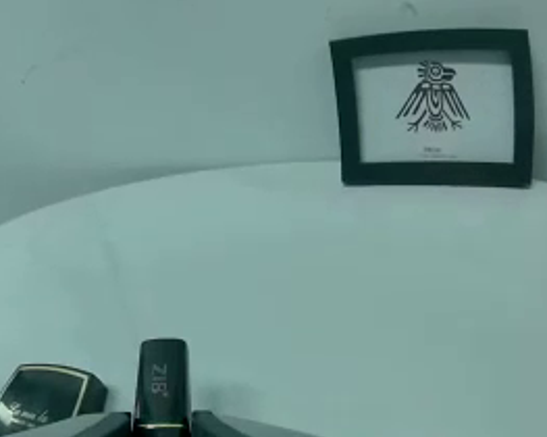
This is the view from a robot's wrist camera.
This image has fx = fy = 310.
1. Taking depth into account, what's the distance between the spot at 48,90 and the spot at 342,65?
35.3 cm
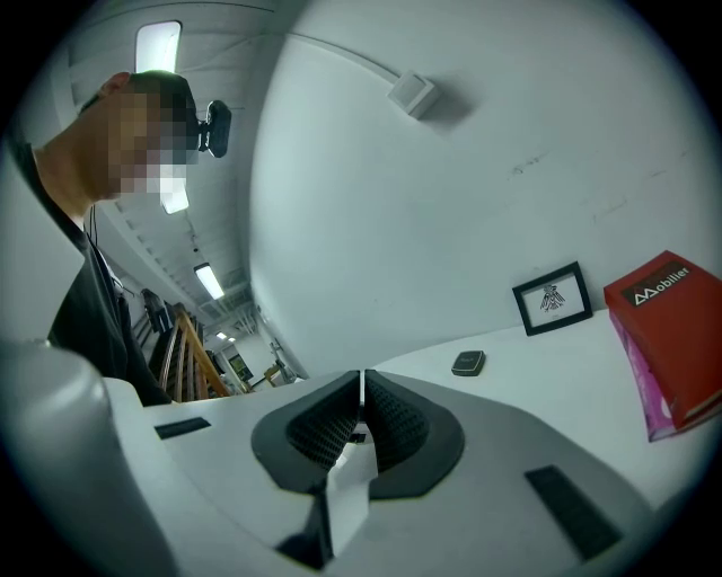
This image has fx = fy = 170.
2. Taking depth into account, what's the distance between the spot at 461,322 and the spot at 455,339?
7.0 cm
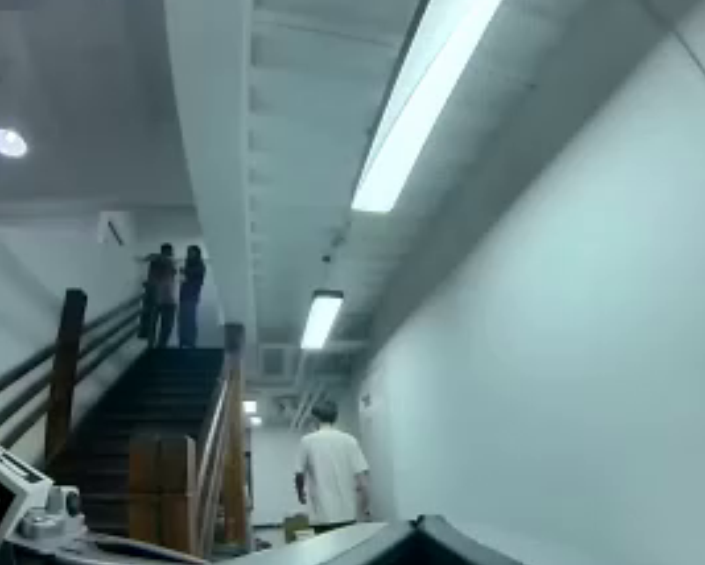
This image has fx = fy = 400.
3. Taking depth into account, what's the distance between the spot at 83,405 and the spot at 257,418?
199.1 cm
